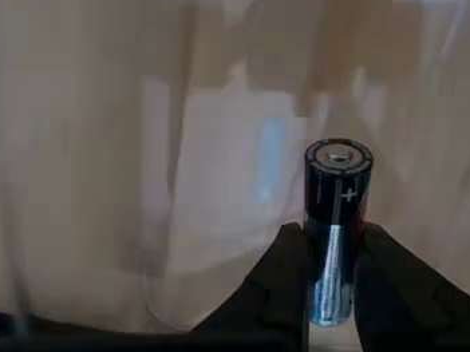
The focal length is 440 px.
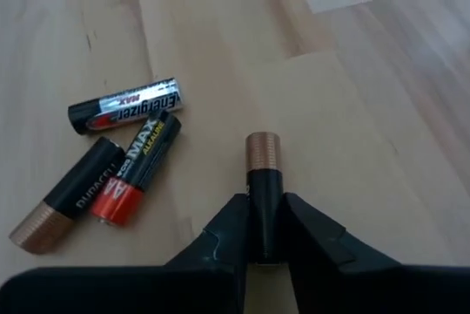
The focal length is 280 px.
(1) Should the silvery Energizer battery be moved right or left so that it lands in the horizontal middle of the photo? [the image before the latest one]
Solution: Left
